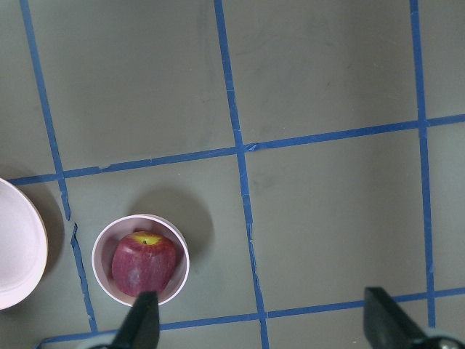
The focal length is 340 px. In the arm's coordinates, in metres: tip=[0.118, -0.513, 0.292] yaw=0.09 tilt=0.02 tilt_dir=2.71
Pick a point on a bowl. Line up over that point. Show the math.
Bowl: pixel (23, 234)
Where the gripper would land: (249, 198)
Error right in the image ~ -0.312 m
Error up in the image ~ -0.044 m
Image right, in the arm's axes = (cos(yaw), sin(yaw)) = (cos(0.09), sin(0.09)) = (0.996, 0.090)
Image up, in the arm's axes = (-sin(yaw), cos(yaw)) = (-0.090, 0.996)
Move = error right * image right + error up * image up = -0.312 * (0.996, 0.090) + (-0.044) * (-0.090, 0.996) = (-0.307, -0.072) m
New position = tip + move = (0.118, -0.513) + (-0.307, -0.072) = (-0.189, -0.585) m
Length of the move = sqrt((-0.307)**2 + (-0.072)**2) = 0.315 m
Lined up before the move (within 0.02 m)? 0.315 >= 0.02, so no
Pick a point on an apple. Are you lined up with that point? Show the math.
Apple: pixel (144, 258)
Where the gripper would land: (249, 198)
Error right in the image ~ -0.129 m
Error up in the image ~ -0.062 m
Image right, in the arm's axes = (cos(yaw), sin(yaw)) = (cos(0.09), sin(0.09)) = (0.996, 0.090)
Image up, in the arm's axes = (-sin(yaw), cos(yaw)) = (-0.090, 0.996)
Move = error right * image right + error up * image up = -0.129 * (0.996, 0.090) + (-0.062) * (-0.090, 0.996) = (-0.123, -0.073) m
New position = tip + move = (0.118, -0.513) + (-0.123, -0.073) = (-0.005, -0.586) m
Length of the move = sqrt((-0.123)**2 + (-0.073)**2) = 0.143 m
Lined up (within 0.02 m)? 0.143 >= 0.02, so no
